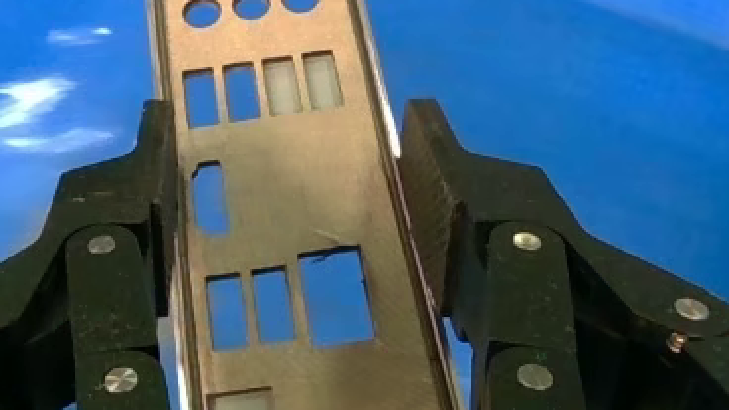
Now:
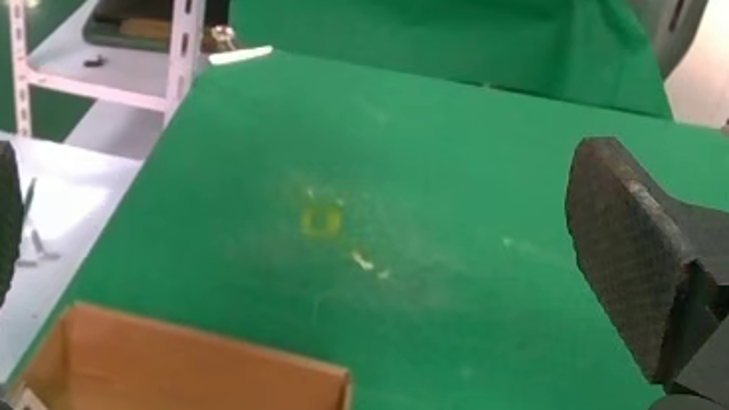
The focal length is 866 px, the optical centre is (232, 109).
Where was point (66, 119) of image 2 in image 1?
out of view
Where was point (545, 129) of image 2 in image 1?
out of view
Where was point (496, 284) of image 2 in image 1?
out of view
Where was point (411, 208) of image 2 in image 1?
out of view
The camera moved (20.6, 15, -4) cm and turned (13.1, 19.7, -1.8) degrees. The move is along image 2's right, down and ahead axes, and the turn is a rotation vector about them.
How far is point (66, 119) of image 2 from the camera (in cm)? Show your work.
In image 1: out of view, so can't triangulate
Estimated depth ≈ 213.0 cm
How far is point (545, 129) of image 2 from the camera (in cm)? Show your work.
In image 1: out of view, so can't triangulate
Estimated depth ≈ 86.8 cm
